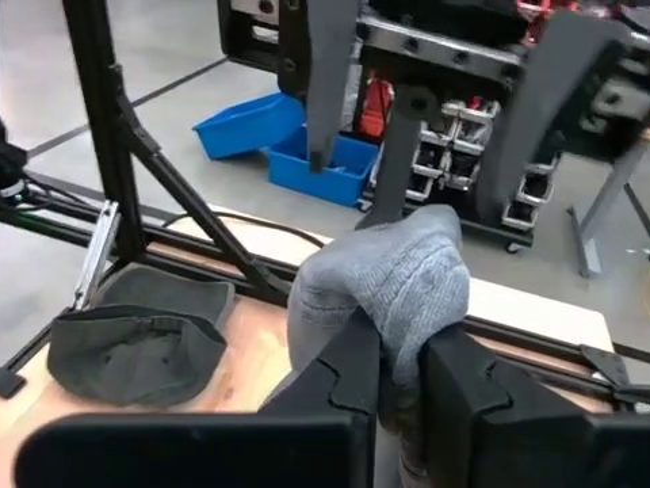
Point (630, 37) to point (57, 68), how far? (Unit: m)
4.23

Depth of point (52, 222) from the viewer? (Unit: m)
0.73

Camera distance of point (57, 68)? (Unit: m)
3.51

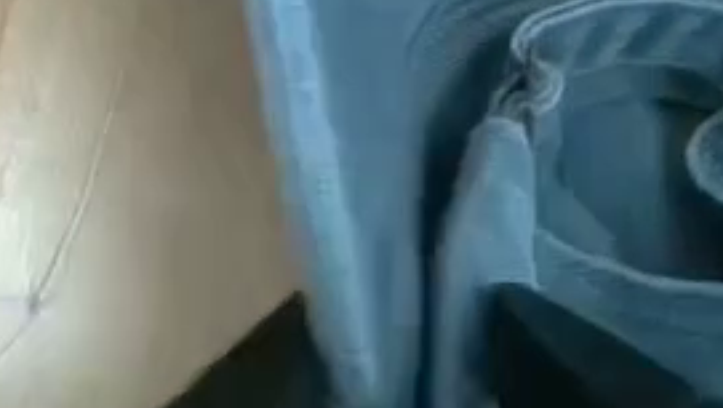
Point (644, 92) to point (196, 260), how far? (Unit: m)
0.09

Depth of point (220, 193) from the viewer? (Unit: m)
0.13

Camera distance of point (350, 148)? (Unit: m)
0.10

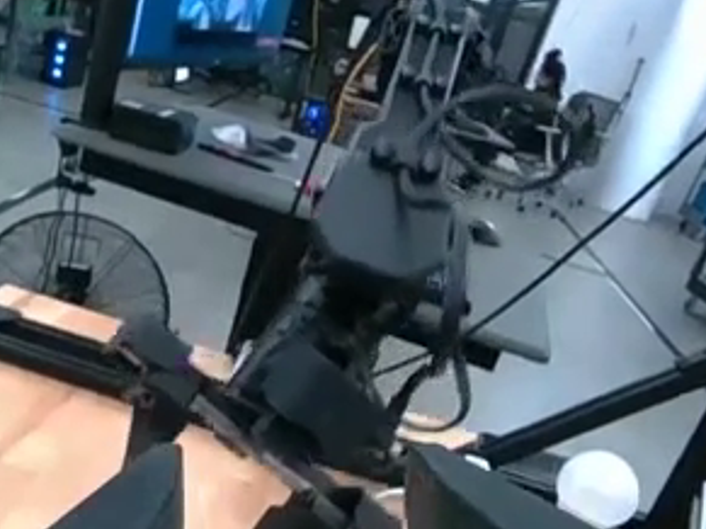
Point (112, 246) to point (10, 117), how far? (Unit: m)
3.71

Depth of point (158, 117) from the viewer? (Unit: m)
1.17

Camera distance of point (10, 117)? (Unit: m)
5.23

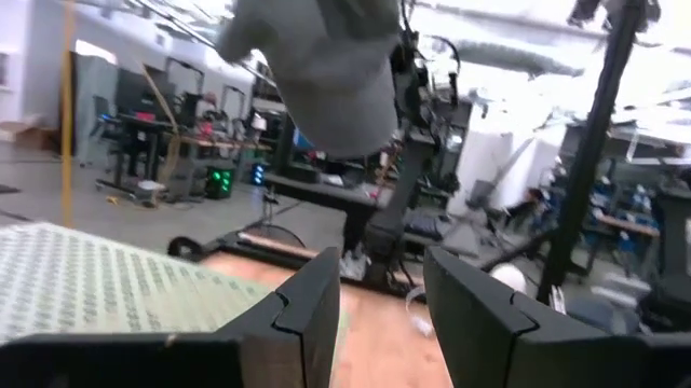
Point (183, 188) to point (259, 112), how far? (Unit: m)
1.96

Depth of point (334, 288) from the viewer? (Unit: m)
0.09

Camera distance of point (183, 188)? (Unit: m)
4.80

